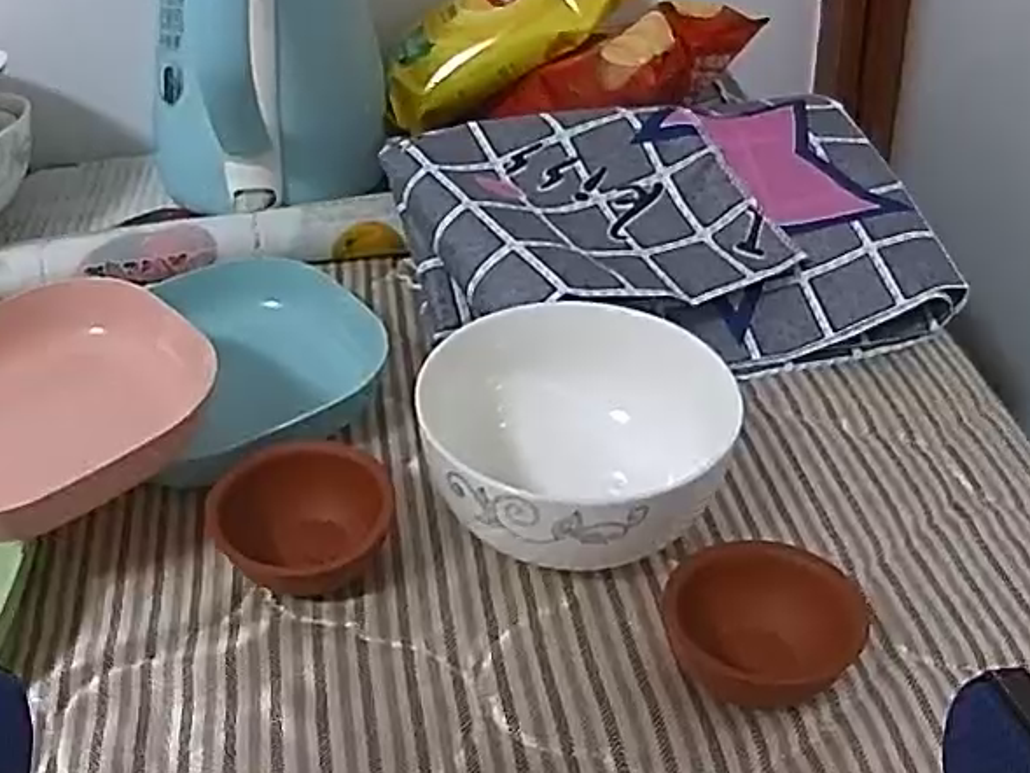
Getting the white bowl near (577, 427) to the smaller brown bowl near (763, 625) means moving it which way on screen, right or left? right
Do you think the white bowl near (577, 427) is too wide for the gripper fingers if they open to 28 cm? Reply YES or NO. NO
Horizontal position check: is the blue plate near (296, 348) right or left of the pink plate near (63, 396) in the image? right
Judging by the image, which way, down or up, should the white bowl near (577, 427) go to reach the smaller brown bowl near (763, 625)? down
